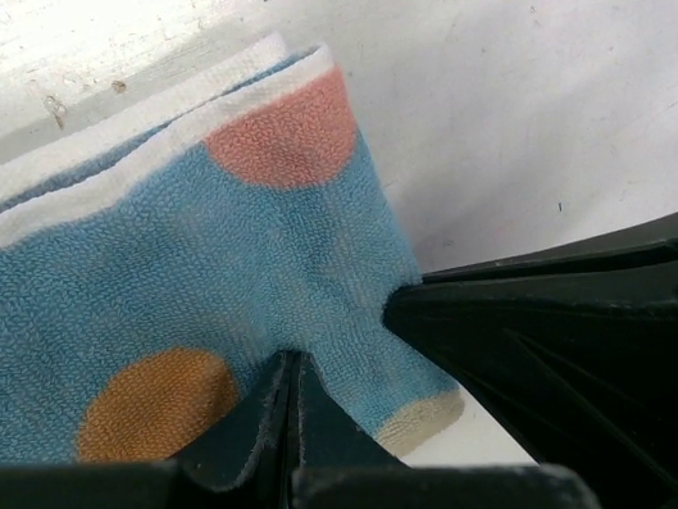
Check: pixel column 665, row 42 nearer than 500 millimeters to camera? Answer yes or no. Yes
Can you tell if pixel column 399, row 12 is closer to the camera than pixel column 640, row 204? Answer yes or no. Yes
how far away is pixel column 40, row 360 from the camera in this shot 109 millimeters
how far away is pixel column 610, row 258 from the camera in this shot 122 millimeters
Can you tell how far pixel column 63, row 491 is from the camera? 31 millimeters
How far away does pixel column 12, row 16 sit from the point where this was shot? 104 millimeters
